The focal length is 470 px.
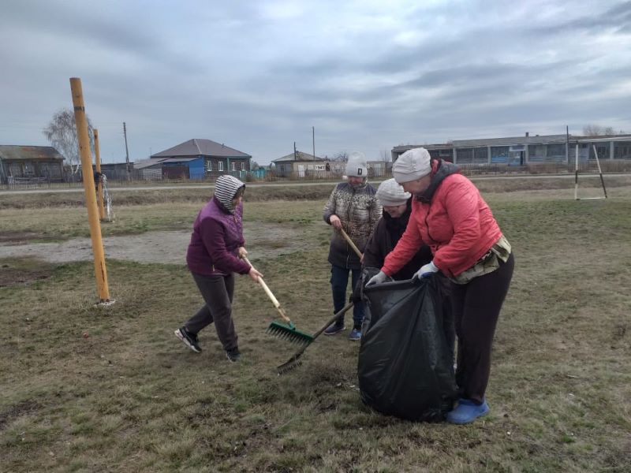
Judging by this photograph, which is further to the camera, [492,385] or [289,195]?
[289,195]

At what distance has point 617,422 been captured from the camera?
286 centimetres

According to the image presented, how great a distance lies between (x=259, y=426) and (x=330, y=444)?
512 millimetres

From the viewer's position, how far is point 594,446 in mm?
2621

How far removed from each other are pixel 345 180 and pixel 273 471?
3081mm

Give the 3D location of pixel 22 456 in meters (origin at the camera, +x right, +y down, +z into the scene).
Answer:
(-1.74, 1.30, 2.79)

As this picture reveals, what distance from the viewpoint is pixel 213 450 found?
2.74 metres

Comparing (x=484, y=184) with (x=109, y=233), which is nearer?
(x=109, y=233)

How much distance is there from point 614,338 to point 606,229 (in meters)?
7.19

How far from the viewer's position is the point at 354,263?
453 centimetres

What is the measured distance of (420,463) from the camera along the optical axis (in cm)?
251

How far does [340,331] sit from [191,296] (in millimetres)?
2316

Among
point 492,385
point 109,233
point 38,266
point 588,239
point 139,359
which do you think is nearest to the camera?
point 492,385

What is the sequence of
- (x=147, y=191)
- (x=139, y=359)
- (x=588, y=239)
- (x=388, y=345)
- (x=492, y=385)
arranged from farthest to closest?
(x=147, y=191) → (x=588, y=239) → (x=139, y=359) → (x=492, y=385) → (x=388, y=345)

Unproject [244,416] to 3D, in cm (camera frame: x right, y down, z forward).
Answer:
(-47, 119, 312)

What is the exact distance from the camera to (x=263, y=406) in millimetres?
3258

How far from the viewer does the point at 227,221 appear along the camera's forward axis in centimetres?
382

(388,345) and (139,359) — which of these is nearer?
(388,345)

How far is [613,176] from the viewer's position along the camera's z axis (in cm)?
3069

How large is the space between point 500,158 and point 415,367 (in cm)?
6135

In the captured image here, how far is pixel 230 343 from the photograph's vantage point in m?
4.06

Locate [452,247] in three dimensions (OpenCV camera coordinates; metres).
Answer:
(0.77, 0.06, 2.63)

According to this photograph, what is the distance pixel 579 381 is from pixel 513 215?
10.1 m
